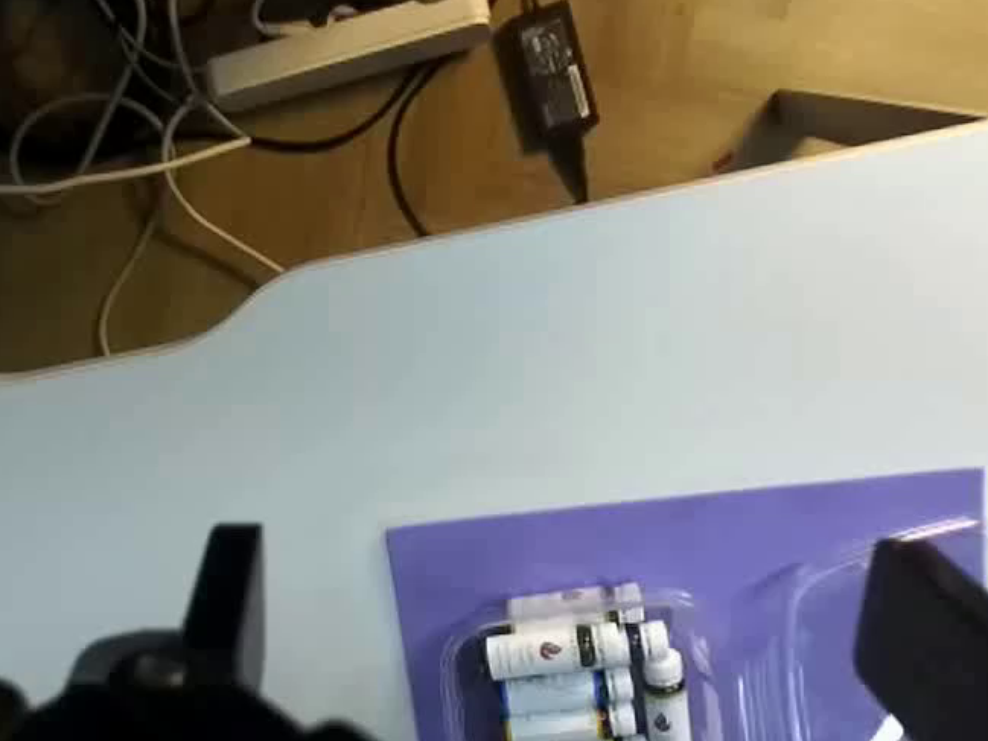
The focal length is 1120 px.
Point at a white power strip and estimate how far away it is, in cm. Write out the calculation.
Position in the image: (410, 32)
Edges: (209, 89), (489, 10)
Size in the image = √((489 - 209)² + (89 - 10)²) = 291 px
Real size ≈ 33.1 cm
Depth = focal length × real size / size in the image = 1120 × 33.1 / 291 = 127.4 cm
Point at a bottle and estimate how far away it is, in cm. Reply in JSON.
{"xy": [667, 709], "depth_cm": 64.5}
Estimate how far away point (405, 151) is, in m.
1.356
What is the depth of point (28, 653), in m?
0.704
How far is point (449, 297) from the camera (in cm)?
59.9
